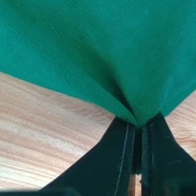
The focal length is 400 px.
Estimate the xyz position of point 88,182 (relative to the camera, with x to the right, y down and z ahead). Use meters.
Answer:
(-0.002, 0.017, 0.083)

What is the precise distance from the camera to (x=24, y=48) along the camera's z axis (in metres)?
0.125

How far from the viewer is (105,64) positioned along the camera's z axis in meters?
0.135

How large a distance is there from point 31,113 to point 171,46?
0.054 m

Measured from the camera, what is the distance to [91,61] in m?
0.133

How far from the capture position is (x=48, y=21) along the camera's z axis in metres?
0.122

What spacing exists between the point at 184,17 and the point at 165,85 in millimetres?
27

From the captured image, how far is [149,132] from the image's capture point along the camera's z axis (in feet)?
0.388

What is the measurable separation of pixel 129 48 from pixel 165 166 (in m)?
0.052

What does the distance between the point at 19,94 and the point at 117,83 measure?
1.31 inches

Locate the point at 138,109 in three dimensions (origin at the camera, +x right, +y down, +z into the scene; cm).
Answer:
(1.5, 0.4, 14.6)

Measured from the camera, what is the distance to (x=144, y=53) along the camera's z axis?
0.439 feet

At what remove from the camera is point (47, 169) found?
0.164 meters

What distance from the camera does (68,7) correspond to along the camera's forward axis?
12.1cm

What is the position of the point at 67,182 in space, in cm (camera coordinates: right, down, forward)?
(-0.6, 1.7, 8.5)

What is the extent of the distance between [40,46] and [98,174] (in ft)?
0.171

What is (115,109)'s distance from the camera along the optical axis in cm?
14.4
